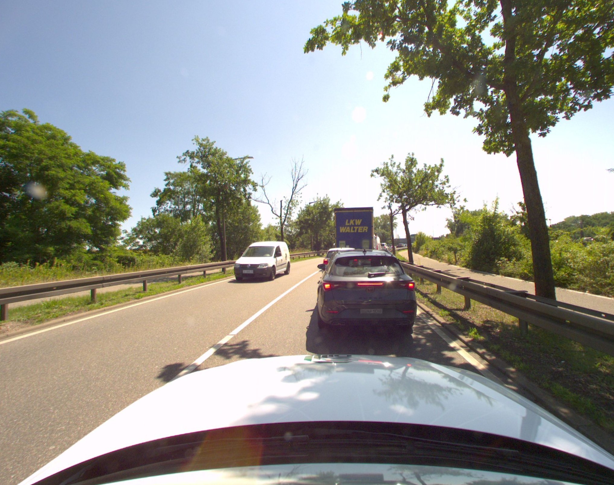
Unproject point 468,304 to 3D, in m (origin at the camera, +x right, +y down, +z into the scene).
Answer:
(3.56, 1.33, 6.20)

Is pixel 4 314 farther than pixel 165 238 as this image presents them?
No

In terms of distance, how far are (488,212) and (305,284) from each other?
9.22 m

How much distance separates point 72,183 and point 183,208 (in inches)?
902

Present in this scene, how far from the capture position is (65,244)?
20.0 metres

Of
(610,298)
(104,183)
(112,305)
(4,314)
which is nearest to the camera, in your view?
(610,298)

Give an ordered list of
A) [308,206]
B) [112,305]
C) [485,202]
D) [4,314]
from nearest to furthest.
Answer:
[4,314], [112,305], [485,202], [308,206]

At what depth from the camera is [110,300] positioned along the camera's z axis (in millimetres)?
8564

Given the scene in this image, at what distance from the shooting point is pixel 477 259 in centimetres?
1336

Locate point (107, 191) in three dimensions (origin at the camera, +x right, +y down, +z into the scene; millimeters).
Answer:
(-16296, -4186, 25128)

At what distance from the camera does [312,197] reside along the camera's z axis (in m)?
41.4

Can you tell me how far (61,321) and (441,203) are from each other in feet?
47.3

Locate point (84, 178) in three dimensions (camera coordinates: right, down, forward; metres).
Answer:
(-15.25, -4.40, 21.18)

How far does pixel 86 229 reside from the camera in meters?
19.8

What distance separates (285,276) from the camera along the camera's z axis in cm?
1487

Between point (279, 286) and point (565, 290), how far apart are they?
351 inches

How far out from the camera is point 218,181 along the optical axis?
18133 millimetres

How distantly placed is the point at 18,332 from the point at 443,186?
17871mm

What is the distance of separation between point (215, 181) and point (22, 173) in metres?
14.2

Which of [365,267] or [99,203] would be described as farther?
[99,203]

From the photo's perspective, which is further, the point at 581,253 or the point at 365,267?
the point at 581,253

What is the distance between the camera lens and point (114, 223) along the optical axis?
23.0m

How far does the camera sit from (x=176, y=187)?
1637 inches
